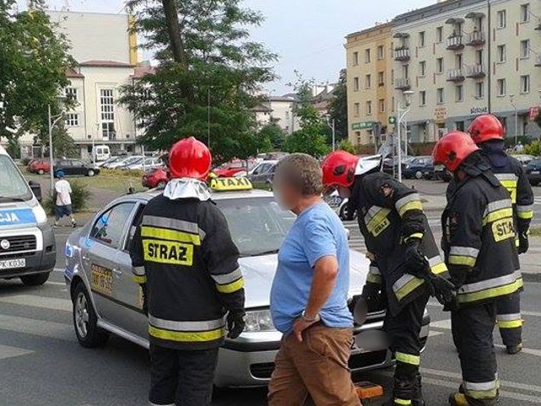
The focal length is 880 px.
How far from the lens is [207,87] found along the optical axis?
29.1 meters

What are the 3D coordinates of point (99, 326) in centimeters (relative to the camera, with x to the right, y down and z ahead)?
(-166, 120, 860)

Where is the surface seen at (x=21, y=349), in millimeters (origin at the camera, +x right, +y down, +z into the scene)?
(-2523, 1491, 9017)

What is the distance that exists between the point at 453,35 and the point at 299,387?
77.1 m

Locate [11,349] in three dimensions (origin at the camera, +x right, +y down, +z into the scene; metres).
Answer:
(-2.63, 1.49, 9.04)

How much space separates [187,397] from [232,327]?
50 centimetres

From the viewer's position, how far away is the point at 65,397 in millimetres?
7097

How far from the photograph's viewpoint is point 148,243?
17.9 ft

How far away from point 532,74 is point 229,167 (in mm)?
38120

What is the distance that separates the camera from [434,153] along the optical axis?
6568 mm

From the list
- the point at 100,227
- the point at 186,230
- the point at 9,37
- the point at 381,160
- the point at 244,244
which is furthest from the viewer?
the point at 9,37

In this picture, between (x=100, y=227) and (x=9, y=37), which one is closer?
(x=100, y=227)

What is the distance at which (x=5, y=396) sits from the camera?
7.23 meters

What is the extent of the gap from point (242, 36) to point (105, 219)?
2194 centimetres

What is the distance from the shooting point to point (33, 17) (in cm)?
2632

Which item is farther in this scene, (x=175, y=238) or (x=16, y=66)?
(x=16, y=66)

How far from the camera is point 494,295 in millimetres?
6052

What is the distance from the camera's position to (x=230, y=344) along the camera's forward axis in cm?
621

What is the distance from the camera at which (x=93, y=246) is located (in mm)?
8724

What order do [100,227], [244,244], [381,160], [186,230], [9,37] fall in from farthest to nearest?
[9,37] > [100,227] > [244,244] > [381,160] > [186,230]

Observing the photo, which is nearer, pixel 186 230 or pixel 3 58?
pixel 186 230

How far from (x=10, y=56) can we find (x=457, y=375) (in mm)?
21143

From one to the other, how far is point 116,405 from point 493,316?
2.94 metres
